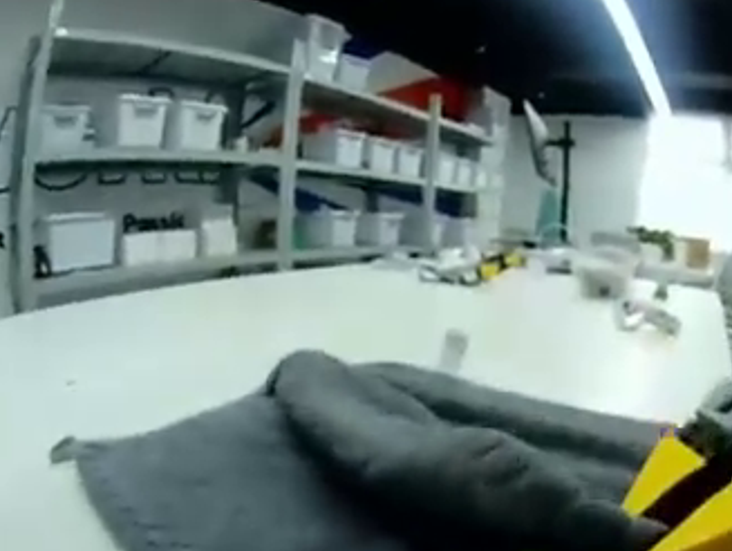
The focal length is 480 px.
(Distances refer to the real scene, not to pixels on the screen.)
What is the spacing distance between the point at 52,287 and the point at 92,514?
6.964ft

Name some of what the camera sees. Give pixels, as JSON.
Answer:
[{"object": "rumpled towel", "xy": [401, 471]}]

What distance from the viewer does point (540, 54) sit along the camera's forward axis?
4.39m

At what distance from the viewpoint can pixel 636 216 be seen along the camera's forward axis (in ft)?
16.62

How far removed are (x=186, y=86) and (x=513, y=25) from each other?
2.87m

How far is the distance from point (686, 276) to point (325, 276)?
10.500 ft

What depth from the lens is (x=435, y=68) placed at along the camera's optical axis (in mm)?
4967

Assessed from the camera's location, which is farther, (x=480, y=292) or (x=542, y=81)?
(x=542, y=81)

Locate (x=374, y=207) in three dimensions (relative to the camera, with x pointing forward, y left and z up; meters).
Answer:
(4.460, -0.073, 0.643)

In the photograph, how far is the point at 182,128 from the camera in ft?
7.27

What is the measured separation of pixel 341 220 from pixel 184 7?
1972mm

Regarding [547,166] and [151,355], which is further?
[547,166]

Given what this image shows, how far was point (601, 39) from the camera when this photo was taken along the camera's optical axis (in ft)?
12.32

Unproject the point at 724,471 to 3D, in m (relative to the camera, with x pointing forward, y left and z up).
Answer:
(0.139, -0.143, -0.075)

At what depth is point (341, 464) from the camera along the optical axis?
269mm

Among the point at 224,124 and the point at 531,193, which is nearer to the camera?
the point at 224,124

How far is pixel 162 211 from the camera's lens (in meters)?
2.84

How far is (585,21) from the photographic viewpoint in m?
3.48
